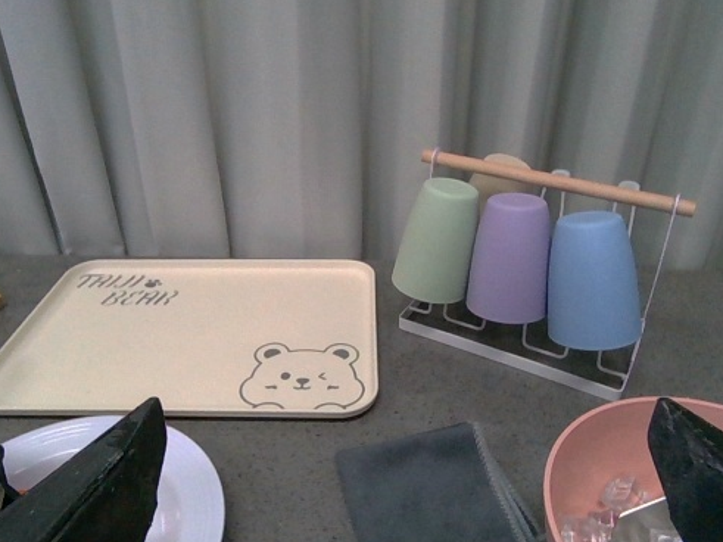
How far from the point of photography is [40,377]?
566 millimetres

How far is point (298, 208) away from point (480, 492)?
1.408 ft

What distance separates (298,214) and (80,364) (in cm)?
31.1

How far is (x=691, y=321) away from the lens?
662 mm

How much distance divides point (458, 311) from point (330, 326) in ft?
0.462

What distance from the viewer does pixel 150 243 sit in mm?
786

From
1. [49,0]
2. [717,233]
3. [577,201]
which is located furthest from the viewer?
[717,233]

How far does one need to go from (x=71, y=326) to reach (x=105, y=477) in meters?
0.636

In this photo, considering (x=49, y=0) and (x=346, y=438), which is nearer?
(x=346, y=438)

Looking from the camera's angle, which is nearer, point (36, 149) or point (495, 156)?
point (495, 156)

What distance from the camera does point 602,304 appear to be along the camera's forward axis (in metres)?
0.501

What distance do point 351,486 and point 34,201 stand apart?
57.7 cm

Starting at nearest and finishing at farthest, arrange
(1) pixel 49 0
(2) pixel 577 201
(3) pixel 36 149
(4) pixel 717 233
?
(2) pixel 577 201 < (1) pixel 49 0 < (3) pixel 36 149 < (4) pixel 717 233

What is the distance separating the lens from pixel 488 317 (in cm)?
55.1

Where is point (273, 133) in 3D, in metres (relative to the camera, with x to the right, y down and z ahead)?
(-0.105, -0.164, 0.698)

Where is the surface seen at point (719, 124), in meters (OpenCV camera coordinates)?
(0.416, -0.171, 0.690)

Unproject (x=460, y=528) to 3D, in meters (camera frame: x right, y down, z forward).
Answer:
(0.070, 0.182, 0.412)

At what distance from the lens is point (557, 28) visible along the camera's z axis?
656mm

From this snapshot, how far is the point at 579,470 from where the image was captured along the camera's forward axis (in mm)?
389

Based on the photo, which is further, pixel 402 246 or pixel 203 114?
pixel 203 114

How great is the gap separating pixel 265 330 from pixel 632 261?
0.368 metres

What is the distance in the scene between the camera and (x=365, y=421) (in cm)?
52.0

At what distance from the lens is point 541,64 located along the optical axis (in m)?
0.667
